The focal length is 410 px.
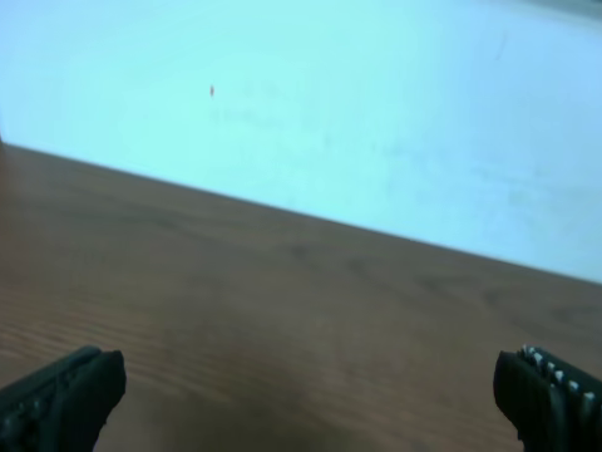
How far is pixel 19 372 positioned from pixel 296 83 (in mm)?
449

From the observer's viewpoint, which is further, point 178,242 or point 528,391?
point 178,242

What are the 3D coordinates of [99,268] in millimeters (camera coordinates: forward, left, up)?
(497, 243, -51)

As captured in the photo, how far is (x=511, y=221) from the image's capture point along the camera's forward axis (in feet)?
2.052

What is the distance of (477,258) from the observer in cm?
65.9

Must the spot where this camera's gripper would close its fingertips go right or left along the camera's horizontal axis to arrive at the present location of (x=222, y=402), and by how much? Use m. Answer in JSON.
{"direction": "left", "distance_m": 0.076}

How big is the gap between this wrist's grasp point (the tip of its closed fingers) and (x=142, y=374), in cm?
35.6

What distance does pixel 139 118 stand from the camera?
2.021ft

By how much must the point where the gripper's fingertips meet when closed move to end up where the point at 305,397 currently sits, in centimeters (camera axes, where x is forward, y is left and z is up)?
(31.2, -0.3, -13.8)

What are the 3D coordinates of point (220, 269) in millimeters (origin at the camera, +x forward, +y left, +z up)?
(532, 105, -56)

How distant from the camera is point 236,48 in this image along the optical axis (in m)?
0.539

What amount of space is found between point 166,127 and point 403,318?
43.8 centimetres

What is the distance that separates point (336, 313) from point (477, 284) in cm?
24.2

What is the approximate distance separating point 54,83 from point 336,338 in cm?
54.3

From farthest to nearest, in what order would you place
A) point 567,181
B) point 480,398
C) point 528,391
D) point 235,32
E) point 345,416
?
point 567,181 → point 235,32 → point 480,398 → point 345,416 → point 528,391

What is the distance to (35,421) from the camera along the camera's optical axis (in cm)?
6.9

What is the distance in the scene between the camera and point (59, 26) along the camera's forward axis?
558 mm

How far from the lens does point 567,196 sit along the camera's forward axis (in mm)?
589

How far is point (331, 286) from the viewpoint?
0.543 metres

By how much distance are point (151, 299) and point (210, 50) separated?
1.082ft

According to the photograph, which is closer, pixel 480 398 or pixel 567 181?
pixel 480 398

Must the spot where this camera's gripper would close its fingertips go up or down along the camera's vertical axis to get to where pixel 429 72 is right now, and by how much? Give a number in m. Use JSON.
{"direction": "up", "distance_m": 0.232}

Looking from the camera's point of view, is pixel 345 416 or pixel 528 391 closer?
pixel 528 391

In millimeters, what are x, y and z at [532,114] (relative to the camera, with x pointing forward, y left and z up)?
(531, -308, 148)

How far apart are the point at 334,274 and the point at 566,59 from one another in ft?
1.309

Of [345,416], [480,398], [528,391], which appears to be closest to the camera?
[528,391]

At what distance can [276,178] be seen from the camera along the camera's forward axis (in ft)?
2.104
